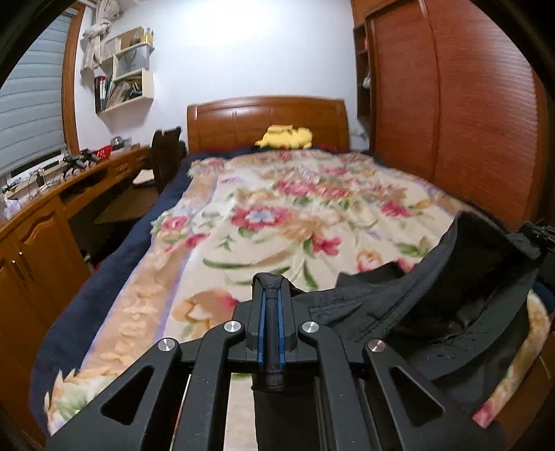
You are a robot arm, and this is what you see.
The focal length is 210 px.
> Is the surface at 402,112 in front of the surface at 359,239, as seen from the camera?
A) No
B) Yes
A
> Compute the norm of the vector from the surface at 239,348 to the surface at 383,216.
A) 95.5 cm
B) 66.9 cm
B
> What's the depth of the surface at 383,216 in this frame?
A) 62.8 cm
B) 95.0 cm
C) 143.8 cm
A
> What's the camera's distance to the surface at 435,209?
A) 108.5 cm
B) 39.5 cm
C) 65.5 cm
C
